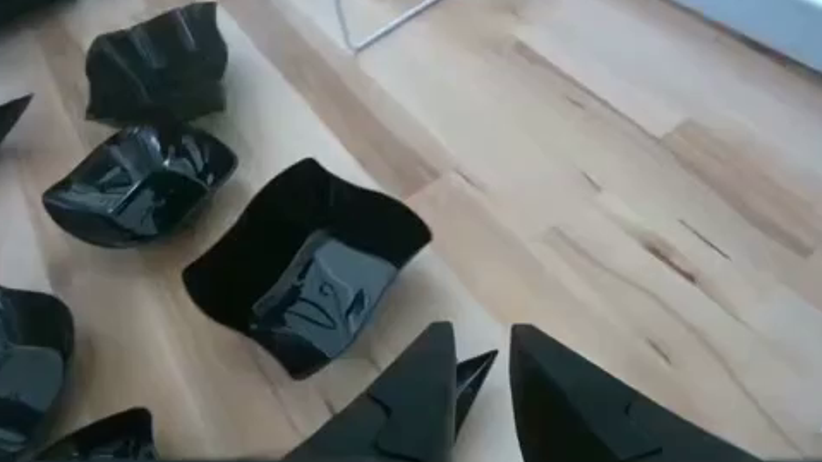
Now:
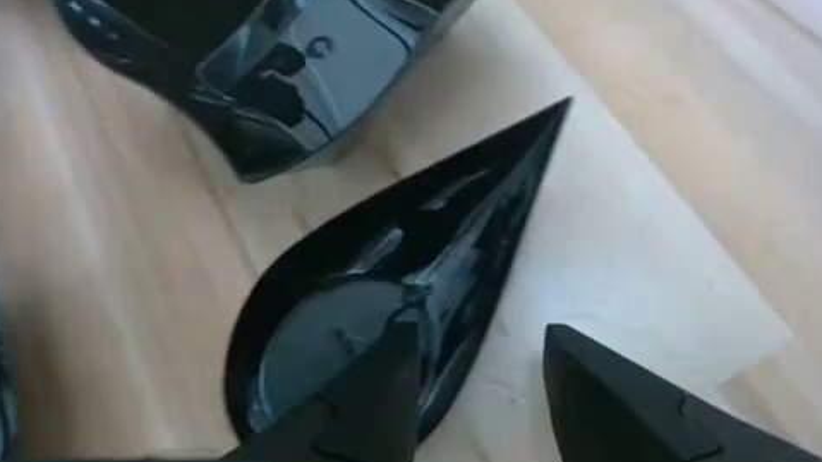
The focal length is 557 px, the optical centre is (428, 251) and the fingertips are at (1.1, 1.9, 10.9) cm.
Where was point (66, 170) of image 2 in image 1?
[179, 374]
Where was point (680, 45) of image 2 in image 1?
[529, 273]
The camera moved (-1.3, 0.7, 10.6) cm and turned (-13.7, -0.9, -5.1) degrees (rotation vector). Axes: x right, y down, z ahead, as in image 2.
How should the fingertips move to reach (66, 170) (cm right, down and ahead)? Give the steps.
Match in image 1: (179, 374)
Lens distortion: small
With the camera's turn undone = (179, 374) rotated by (13.7, 0.9, 5.1) degrees = (190, 217)
Disparity in x = 190 - 66 = 124 px
Pixels from centre = 190 - 428 = -238 px
Depth = (focal length · move right - pixels from centre · move ahead) / disparity = (557 · (-1.3) - (-238) · 10.6) / 124 = (-724.1 - (-2522.8)) / 124 = 1798.7 / 124 = 14.5 cm
Right of the camera ≈ -9.6 cm
Down from the camera ≈ -2.1 cm
Offset = (right, down, depth) - fingertips = (-9.6, -2.1, 14.5) - (1.1, 1.9, 10.9) = (-10.7, -4.0, 3.6) cm
If I closed now, would that point be between the fingertips? no
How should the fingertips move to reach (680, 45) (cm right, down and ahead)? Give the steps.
Match in image 1: (529, 273)
Lens distortion: small
With the camera's turn undone = (529, 273) rotated by (13.7, 0.9, 5.1) degrees = (544, 148)
Disparity in x = 544 - 680 = -136 px
Pixels from centre = 544 - 428 = 116 px
Depth = (focal length · move right - pixels from centre · move ahead) / disparity = (557 · (-1.3) - 116 · 10.6) / (-136) = (-724.1 - 1229.6) / (-136) = -1953.7 / (-136) = 14.4 cm
Right of the camera = (x - centre x) · depth / focal length = (680 - 428) · 14.4 / 557 = 6.5 cm
Down from the camera = (y - centre y) · depth / focal length = (45 - 251) · 14.4 / 557 = -5.3 cm
Offset = (right, down, depth) - fingertips = (6.5, -5.3, 14.4) - (1.1, 1.9, 10.9) = (5.4, -7.2, 3.5) cm
If I closed now, would that point be between the fingertips? no
